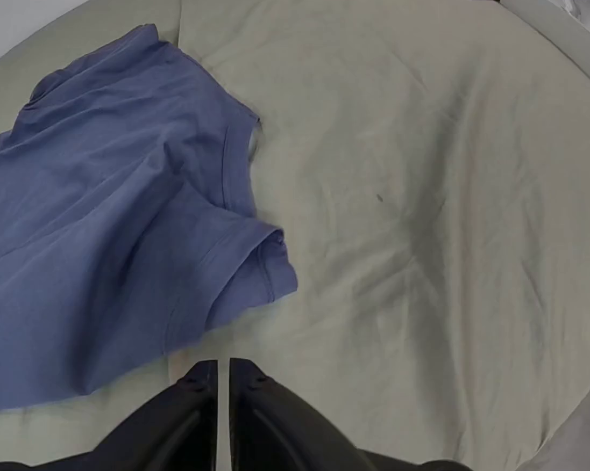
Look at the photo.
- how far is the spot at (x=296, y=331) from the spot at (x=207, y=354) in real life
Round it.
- 5 centimeters
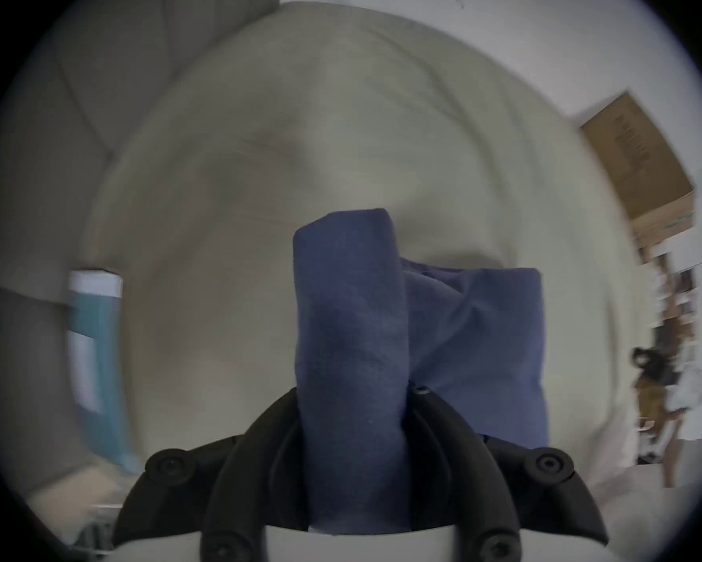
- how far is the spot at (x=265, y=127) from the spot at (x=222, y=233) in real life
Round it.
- 11 centimeters
